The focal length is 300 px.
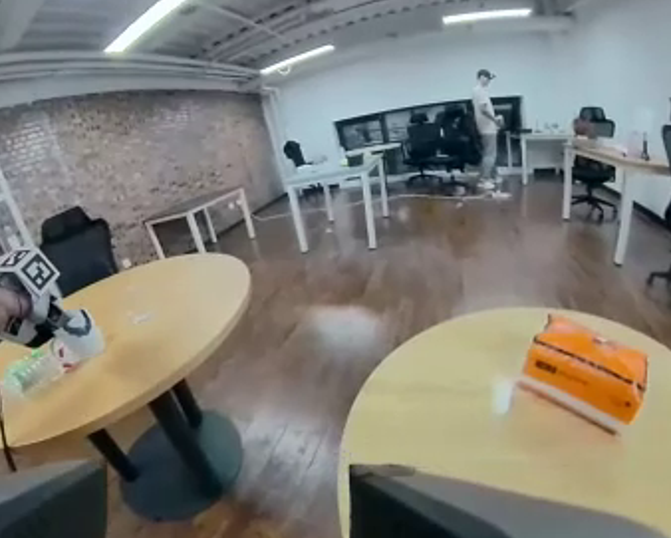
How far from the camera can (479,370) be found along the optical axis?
42.7 cm

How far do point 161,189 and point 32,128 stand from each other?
5.748 feet

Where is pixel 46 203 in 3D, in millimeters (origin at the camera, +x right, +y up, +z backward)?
(-2608, 762, -1962)

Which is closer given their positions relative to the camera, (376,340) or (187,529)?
(187,529)

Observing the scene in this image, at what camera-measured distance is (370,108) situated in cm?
551.3

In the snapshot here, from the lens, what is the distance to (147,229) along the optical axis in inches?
122.91

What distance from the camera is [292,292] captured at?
2.323m

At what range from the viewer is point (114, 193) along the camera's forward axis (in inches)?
107.49

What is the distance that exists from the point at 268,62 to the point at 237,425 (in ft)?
19.675

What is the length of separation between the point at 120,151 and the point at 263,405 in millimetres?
3341

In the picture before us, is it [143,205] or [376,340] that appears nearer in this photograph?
[376,340]

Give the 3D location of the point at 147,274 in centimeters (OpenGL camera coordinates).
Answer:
(-69.0, -0.5, -97.4)

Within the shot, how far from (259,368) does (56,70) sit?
10.748 ft

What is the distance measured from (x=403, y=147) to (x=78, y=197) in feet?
16.804

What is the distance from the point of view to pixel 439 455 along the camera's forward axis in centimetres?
30.9

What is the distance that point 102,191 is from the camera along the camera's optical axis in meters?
2.582

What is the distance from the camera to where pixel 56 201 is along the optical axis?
2.062 m

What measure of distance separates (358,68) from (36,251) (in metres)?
6.101

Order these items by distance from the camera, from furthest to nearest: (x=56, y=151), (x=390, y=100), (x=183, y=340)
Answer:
(x=390, y=100), (x=56, y=151), (x=183, y=340)

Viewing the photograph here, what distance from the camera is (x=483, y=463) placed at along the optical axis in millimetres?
294

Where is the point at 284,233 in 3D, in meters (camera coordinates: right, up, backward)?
(-0.641, 0.475, -3.941)

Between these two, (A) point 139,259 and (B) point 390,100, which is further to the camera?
(B) point 390,100

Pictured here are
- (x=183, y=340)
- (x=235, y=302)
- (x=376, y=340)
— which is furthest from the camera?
(x=376, y=340)
